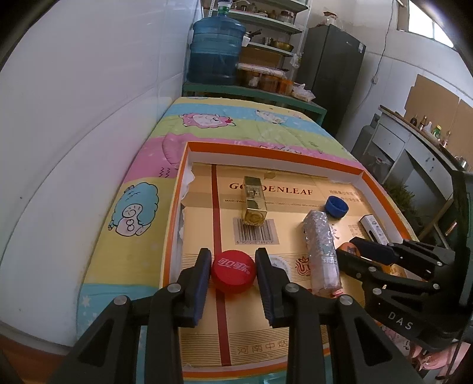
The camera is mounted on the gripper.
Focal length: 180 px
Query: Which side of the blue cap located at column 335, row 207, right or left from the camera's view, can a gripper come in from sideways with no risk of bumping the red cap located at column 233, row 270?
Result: right
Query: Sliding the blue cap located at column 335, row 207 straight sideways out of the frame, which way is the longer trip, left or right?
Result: left
